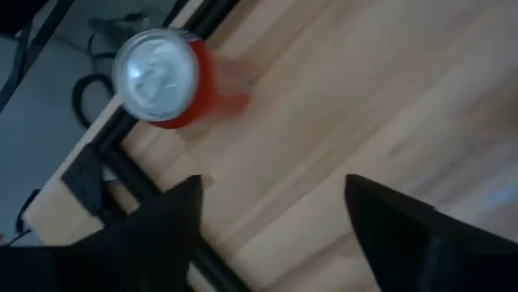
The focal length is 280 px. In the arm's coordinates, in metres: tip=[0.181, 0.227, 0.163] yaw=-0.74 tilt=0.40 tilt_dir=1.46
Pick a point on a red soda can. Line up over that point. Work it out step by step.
Red soda can: pixel (164, 80)
Going straight down, the gripper lands at: (298, 154)
Error right in the picture ≈ -0.070 m
Error up in the picture ≈ 0.053 m
Picture right, in the arm's axes = (cos(yaw), sin(yaw)) = (cos(-0.74), sin(-0.74)) = (0.738, -0.674)
Picture up, in the arm's axes = (-sin(yaw), cos(yaw)) = (0.674, 0.738)
Move = error right × picture right + error up × picture up = -0.070 × (0.738, -0.674) + 0.053 × (0.674, 0.738) = (-0.016, 0.086) m
Goal = tip + move = (0.181, 0.227) + (-0.016, 0.086) = (0.165, 0.313) m
Length of the move = √((-0.016)² + 0.086²) = 0.087 m
Lined up to begin with (within 0.02 m)? 0.087 ≥ 0.02, so no
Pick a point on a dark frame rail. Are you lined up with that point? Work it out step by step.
Dark frame rail: pixel (141, 176)
Going straight down, the gripper lands at: (298, 154)
Error right in the picture ≈ -0.170 m
Error up in the picture ≈ -0.025 m
Picture right, in the arm's axes = (cos(yaw), sin(yaw)) = (cos(-0.74), sin(-0.74)) = (0.738, -0.674)
Picture up, in the arm's axes = (-sin(yaw), cos(yaw)) = (0.674, 0.738)
Move = error right × picture right + error up × picture up = -0.170 × (0.738, -0.674) + (-0.025) × (0.674, 0.738) = (-0.142, 0.096) m
Goal = tip + move = (0.181, 0.227) + (-0.142, 0.096) = (0.039, 0.323) m
Length of the move = √((-0.142)² + 0.096²) = 0.171 m
Lined up (within 0.02 m)? 0.171 ≥ 0.02, so no
